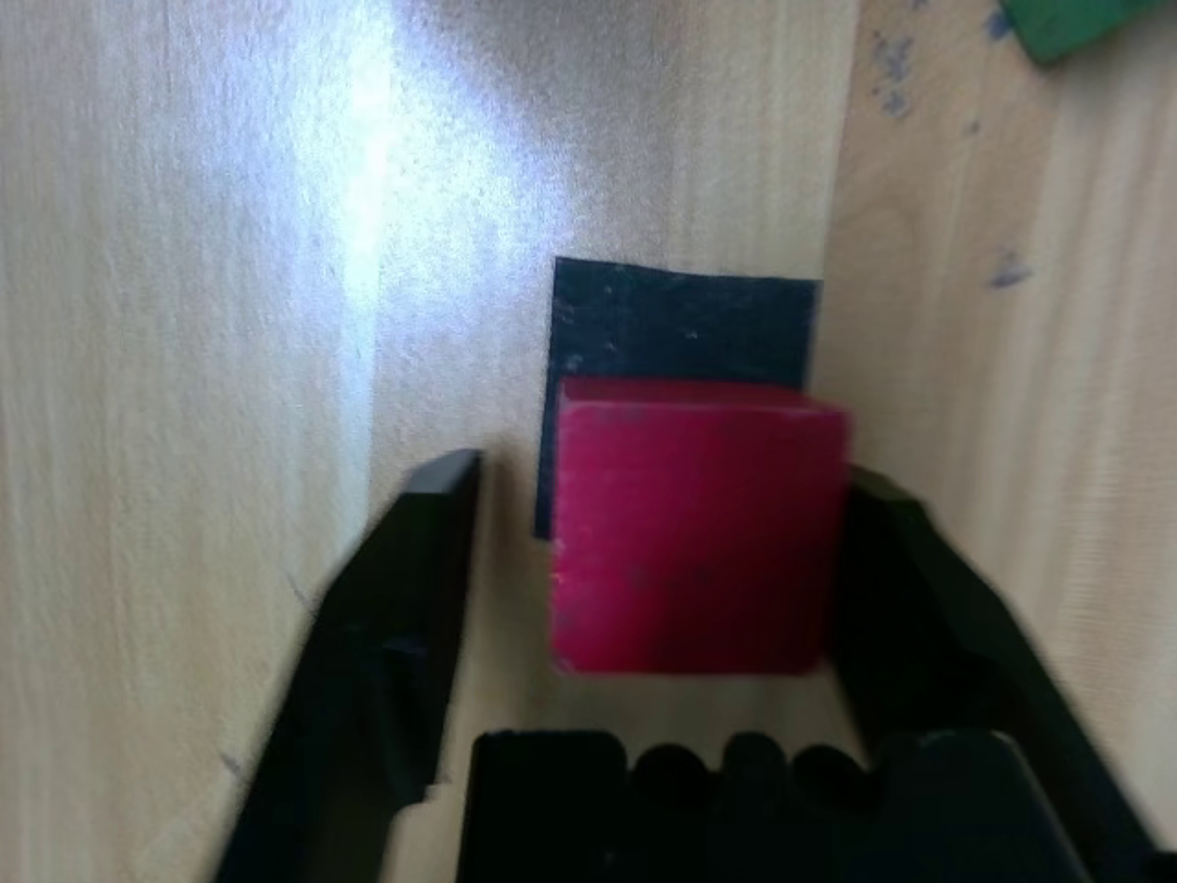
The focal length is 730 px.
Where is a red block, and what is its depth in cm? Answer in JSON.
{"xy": [701, 492], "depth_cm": 9.8}
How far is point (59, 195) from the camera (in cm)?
12.4
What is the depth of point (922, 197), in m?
0.127
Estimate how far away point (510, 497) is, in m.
0.135
